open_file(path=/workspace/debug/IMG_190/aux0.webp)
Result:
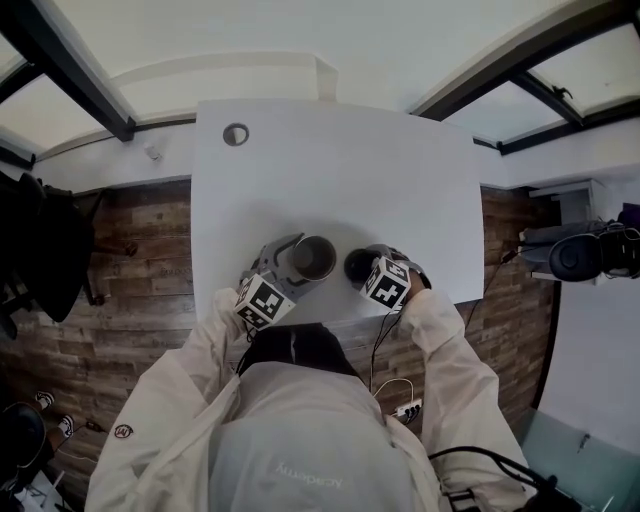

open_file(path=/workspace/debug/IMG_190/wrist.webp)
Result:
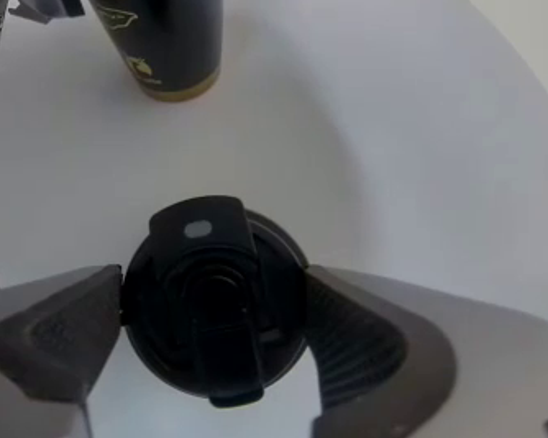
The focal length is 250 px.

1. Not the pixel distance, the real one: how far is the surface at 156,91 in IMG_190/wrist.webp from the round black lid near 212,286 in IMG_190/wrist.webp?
14.2 cm
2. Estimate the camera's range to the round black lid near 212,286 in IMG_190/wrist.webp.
6.6 cm
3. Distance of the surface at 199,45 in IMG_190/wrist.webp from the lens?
11.5 cm
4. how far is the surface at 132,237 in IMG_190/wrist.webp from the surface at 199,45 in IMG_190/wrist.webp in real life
12.8 cm
